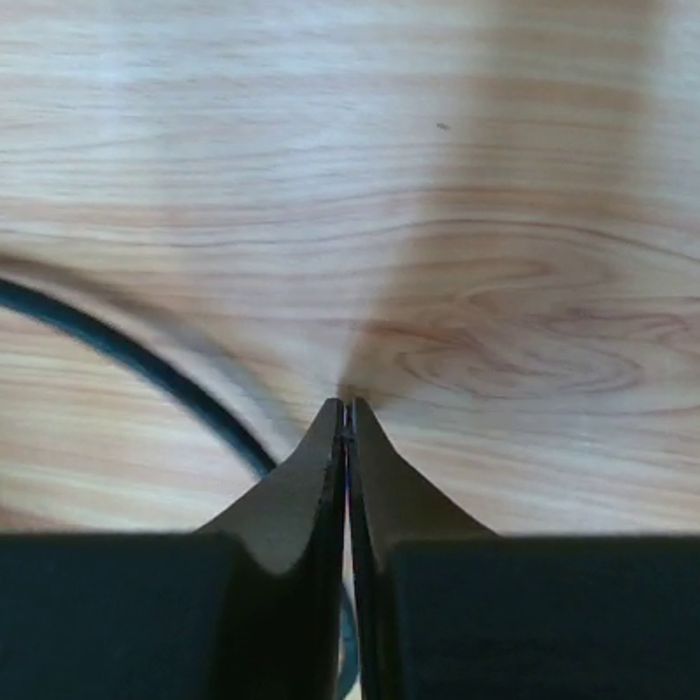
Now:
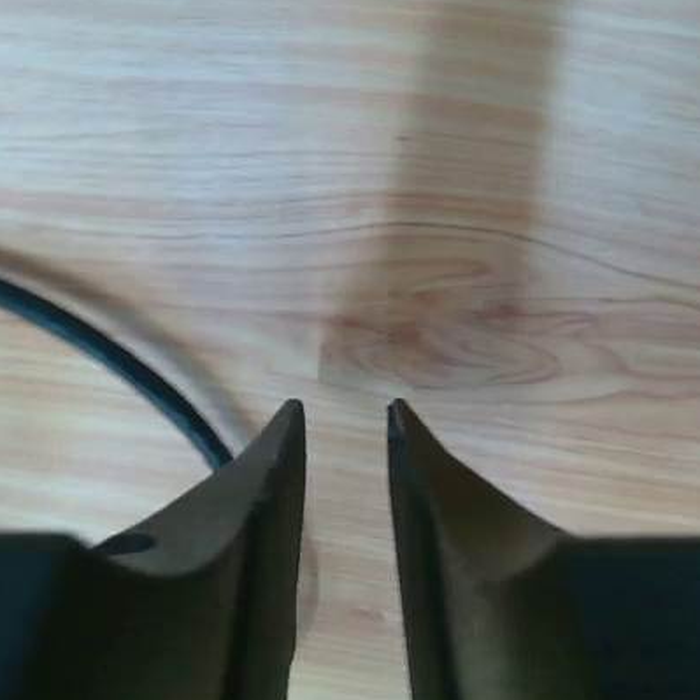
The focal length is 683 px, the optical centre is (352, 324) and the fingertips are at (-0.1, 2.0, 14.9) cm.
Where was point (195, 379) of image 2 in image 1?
[245, 389]
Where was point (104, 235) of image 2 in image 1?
[137, 246]
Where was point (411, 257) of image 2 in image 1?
[462, 257]
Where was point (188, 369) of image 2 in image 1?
[236, 378]
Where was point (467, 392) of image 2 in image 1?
[537, 402]
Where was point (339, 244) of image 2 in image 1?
[381, 246]
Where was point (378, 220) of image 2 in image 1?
[422, 218]
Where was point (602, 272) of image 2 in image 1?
[692, 269]
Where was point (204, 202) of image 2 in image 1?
[233, 207]
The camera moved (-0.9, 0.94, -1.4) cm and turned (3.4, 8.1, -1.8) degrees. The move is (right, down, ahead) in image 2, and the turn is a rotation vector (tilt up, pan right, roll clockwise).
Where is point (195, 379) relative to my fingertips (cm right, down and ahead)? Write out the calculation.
In image 1: (245, 389)
Lens distortion: small
With the camera's turn undone = (245, 389) rotated by (-3.4, -8.1, 1.8) degrees = (139, 428)
Shift in x = 139 − 195 = -56 px
Pixels from centre = 139 − 352 = -213 px
Depth = (focal length × move right − pixels from centre × move ahead) ÷ shift = (683 × (-0.9) − (-213) × (-1.4)) ÷ (-56) = (-614.7 − 298.2) ÷ (-56) = -912.9 ÷ (-56) = 16.3 cm
Right of the camera = (x − centre x) × depth ÷ focal length = (195 − 352) × 16.3 ÷ 683 = -3.7 cm
Down from the camera = (y − centre y) × depth ÷ focal length = (379 − 324) × 16.3 ÷ 683 = 1.3 cm
Offset = (right, down, depth) − fingertips = (-3.7, 1.3, 16.3) − (-0.1, 2.0, 14.9) = (-3.6, -0.7, 1.4) cm
Is that point where the fingertips would close? maybe
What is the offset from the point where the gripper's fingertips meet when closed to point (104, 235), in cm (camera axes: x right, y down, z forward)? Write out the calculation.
In image 1: (137, 246)
Lens distortion: small
With the camera's turn undone = (137, 246) rotated by (-3.4, -8.1, 1.8) degrees = (29, 275)
Shift in x = 29 − 104 = -75 px
Pixels from centre = 29 − 352 = -323 px
Depth = (focal length × move right − pixels from centre × move ahead) ÷ shift = (683 × (-0.9) − (-323) × (-1.4)) ÷ (-75) = (-614.7 − 452.2) ÷ (-75) = -1066.9 ÷ (-75) = 14.2 cm
Right of the camera = (x − centre x) × depth ÷ focal length = (104 − 352) × 14.2 ÷ 683 = -5.2 cm
Down from the camera = (y − centre y) × depth ÷ focal length = (235 − 324) × 14.2 ÷ 683 = -1.9 cm
Offset = (right, down, depth) − fingertips = (-5.2, -1.9, 14.2) − (-0.1, 2.0, 14.9) = (-5.1, -3.9, -0.7) cm
Is that point where the fingertips would close? no
